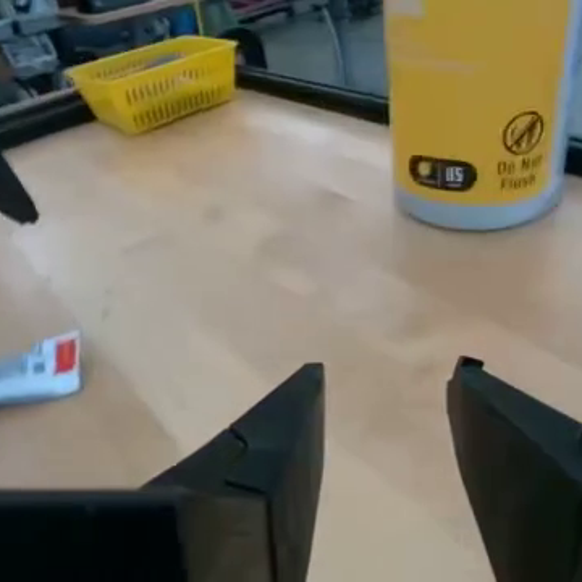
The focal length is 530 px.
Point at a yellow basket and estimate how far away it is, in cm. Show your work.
Pixel: (146, 86)
Endpoints: (89, 105), (235, 63)
Apparent size = √((235 − 89)² + (105 − 63)²) = 152 px
Real size ≈ 15.6 cm
Distance = focal length × real size ÷ apparent size = 530 × 15.6 ÷ 152 = 54.4 cm
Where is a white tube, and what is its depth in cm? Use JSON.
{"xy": [34, 377], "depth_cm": 24.4}
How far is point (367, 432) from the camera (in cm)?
20.8
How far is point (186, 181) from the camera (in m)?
0.423
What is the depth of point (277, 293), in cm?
28.9
